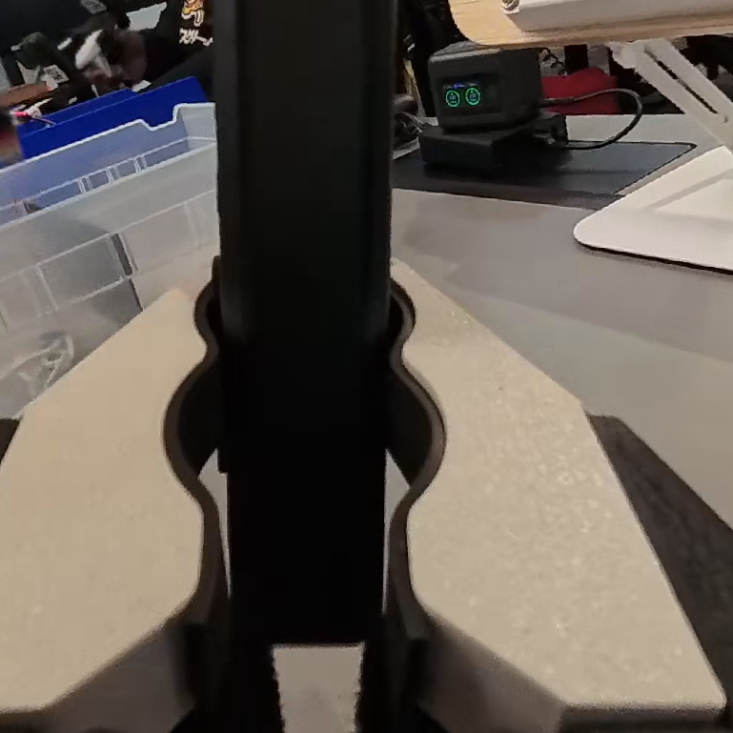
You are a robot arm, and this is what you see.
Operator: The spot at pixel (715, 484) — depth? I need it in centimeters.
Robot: 24.4 centimeters
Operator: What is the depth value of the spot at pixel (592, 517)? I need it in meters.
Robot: 0.083 meters
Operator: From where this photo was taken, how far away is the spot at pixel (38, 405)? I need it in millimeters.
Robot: 94 millimeters
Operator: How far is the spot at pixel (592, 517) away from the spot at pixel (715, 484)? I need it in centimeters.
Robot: 18.2 centimeters
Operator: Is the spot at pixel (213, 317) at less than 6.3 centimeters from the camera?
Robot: no
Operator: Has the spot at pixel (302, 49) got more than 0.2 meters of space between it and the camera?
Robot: no
